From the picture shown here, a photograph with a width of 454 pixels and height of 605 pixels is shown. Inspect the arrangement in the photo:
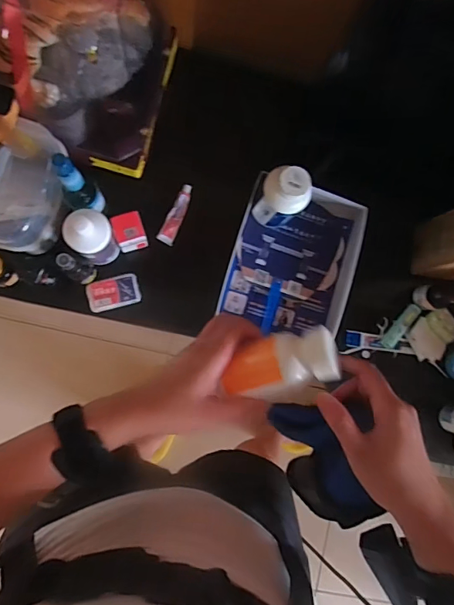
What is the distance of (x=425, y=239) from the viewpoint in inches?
29.24

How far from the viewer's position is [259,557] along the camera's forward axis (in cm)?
36.5

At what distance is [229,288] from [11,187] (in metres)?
0.37

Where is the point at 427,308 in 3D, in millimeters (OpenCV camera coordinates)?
(348, 10, 754)

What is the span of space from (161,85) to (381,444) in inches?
25.52

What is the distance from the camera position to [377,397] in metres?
0.36

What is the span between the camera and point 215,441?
3.602 feet

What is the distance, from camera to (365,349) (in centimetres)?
76.8

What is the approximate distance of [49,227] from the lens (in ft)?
2.08

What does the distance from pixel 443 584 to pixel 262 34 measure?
0.78m

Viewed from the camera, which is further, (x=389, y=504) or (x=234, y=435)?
(x=234, y=435)

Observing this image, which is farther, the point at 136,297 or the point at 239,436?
the point at 239,436

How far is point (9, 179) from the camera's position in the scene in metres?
0.64

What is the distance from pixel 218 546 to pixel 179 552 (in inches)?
1.44

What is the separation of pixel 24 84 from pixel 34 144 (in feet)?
0.28

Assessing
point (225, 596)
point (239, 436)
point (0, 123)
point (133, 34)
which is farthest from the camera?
point (239, 436)

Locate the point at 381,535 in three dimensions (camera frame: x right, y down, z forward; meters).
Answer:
(0.137, 0.206, 0.384)

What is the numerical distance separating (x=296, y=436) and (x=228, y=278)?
15.76 inches

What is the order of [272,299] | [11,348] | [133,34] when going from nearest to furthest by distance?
1. [133,34]
2. [272,299]
3. [11,348]

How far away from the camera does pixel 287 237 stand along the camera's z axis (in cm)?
76.2

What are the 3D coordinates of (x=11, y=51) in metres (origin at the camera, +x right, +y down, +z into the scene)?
(-0.274, -0.320, 0.553)

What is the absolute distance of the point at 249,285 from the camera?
0.75m
